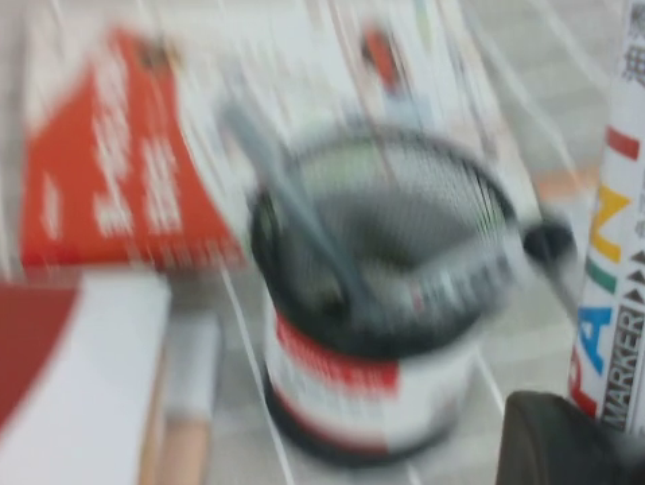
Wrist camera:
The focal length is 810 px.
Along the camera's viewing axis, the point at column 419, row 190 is 307 mm out.
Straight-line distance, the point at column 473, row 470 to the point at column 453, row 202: 112 mm.
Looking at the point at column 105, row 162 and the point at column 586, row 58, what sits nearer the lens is the point at column 105, row 162.
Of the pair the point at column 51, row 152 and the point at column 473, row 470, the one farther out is the point at column 51, row 152.
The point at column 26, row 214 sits 383 mm from the camera.
